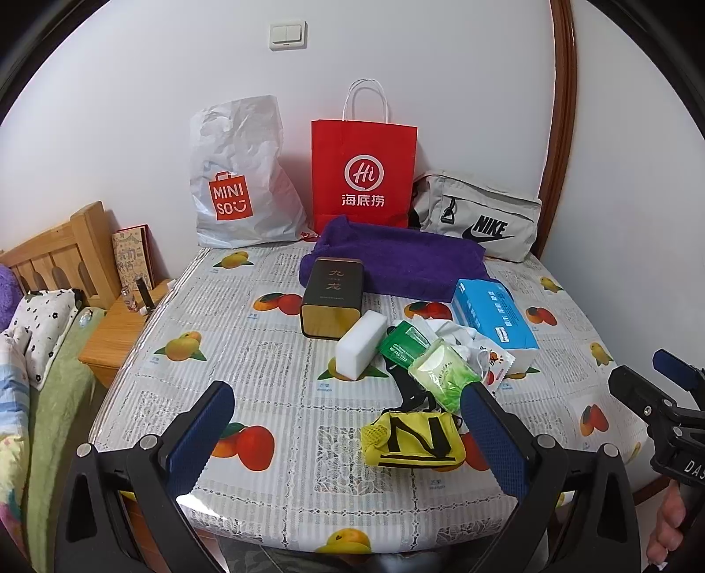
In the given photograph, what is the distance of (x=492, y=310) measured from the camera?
35.4cm

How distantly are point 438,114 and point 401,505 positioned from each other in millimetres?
792

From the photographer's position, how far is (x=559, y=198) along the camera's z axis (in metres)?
0.621

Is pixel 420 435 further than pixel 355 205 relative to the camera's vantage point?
No

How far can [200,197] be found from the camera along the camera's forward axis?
48.6 centimetres

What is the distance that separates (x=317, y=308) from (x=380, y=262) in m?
0.237

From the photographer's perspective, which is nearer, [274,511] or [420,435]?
[274,511]

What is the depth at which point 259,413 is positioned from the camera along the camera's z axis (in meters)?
0.283

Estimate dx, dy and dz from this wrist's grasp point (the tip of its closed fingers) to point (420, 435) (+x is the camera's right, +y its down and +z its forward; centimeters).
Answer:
(7.7, 10.2, 12.6)

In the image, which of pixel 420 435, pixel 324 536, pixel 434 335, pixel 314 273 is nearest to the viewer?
pixel 324 536

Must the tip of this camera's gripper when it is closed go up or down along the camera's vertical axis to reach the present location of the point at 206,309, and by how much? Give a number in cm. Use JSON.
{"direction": "up", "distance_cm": 2.9}

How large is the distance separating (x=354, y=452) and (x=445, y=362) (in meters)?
0.139

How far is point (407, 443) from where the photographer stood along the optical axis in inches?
9.65

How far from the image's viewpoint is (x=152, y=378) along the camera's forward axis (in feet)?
0.968

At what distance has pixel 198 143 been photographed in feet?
1.293

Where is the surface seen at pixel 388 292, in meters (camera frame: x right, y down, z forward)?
(0.069, -0.024, 0.461)

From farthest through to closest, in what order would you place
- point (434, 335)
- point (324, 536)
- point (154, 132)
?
point (154, 132) > point (434, 335) > point (324, 536)

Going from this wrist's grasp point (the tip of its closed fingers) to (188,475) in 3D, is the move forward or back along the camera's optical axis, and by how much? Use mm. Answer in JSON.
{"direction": "back", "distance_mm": 68}

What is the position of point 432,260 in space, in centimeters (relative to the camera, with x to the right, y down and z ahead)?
(18.1, -9.9, 56.1)

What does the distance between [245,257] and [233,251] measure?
0.145ft

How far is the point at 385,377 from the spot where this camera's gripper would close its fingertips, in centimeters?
21.5

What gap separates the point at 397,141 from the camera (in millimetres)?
496

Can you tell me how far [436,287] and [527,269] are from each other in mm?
353

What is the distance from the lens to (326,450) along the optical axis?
10.04 inches

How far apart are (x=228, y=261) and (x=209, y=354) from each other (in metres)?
0.249

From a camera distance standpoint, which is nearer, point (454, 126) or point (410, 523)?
point (410, 523)

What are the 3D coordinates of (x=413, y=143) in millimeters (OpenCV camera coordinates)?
(143, -354, 500)
